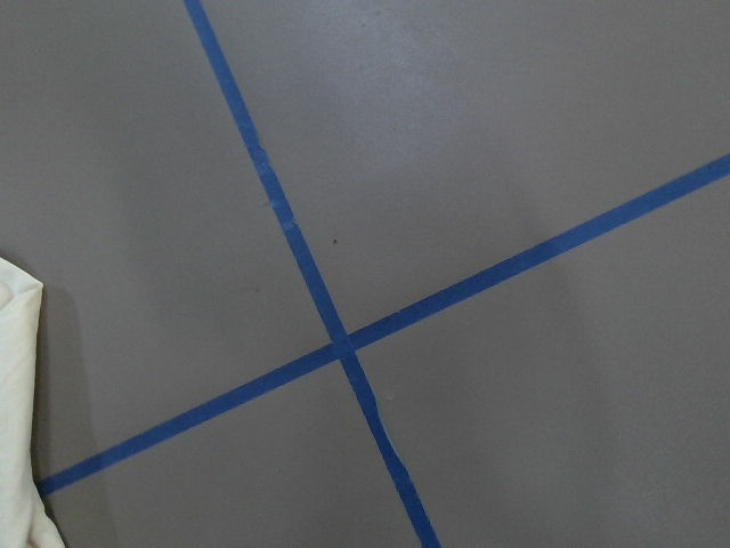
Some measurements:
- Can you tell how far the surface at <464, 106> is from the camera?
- 0.30 m
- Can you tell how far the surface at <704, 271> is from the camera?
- 0.28 m
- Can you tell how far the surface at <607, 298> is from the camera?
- 0.28 m
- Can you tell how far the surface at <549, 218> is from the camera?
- 0.29 m
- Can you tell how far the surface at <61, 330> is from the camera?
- 0.33 m
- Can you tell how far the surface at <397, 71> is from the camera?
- 0.31 m
